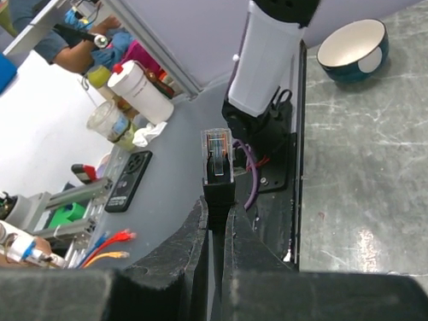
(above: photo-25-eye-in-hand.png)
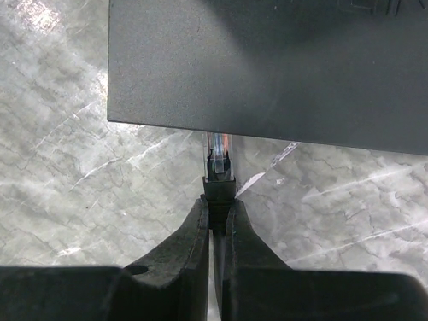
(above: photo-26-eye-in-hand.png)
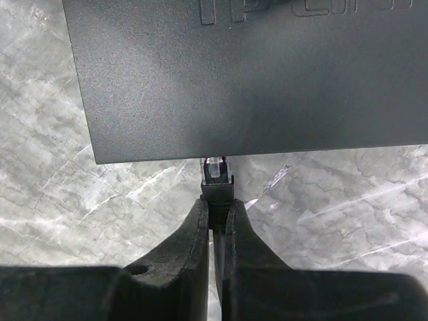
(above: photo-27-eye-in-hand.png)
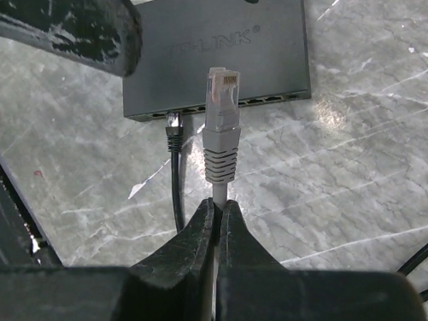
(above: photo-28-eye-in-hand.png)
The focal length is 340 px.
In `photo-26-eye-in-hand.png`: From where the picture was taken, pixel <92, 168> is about 6 in away.
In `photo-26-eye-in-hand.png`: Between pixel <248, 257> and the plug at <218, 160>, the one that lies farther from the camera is the plug at <218, 160>.
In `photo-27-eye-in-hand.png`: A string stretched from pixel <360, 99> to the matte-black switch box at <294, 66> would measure 1 in.
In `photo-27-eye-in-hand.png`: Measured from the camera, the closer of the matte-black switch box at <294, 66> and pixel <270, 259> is pixel <270, 259>.
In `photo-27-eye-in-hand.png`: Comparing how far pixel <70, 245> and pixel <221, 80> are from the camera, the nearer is pixel <221, 80>.
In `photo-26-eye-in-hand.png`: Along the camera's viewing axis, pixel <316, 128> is 5 in out.
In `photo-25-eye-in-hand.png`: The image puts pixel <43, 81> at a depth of 94 in.
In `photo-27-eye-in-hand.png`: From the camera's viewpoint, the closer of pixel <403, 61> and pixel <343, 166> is pixel <403, 61>.
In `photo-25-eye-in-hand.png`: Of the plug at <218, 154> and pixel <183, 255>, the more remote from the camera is the plug at <218, 154>.
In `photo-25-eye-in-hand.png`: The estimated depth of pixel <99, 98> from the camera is 38 in.
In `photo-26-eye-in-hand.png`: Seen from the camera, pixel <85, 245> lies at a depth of 6 in.
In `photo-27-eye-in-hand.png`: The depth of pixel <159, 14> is 4 in.
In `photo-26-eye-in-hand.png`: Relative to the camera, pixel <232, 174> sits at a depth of 6 in.
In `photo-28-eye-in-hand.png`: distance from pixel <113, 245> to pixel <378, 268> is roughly 9 in
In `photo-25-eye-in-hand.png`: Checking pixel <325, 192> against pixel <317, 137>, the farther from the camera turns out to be pixel <317, 137>.
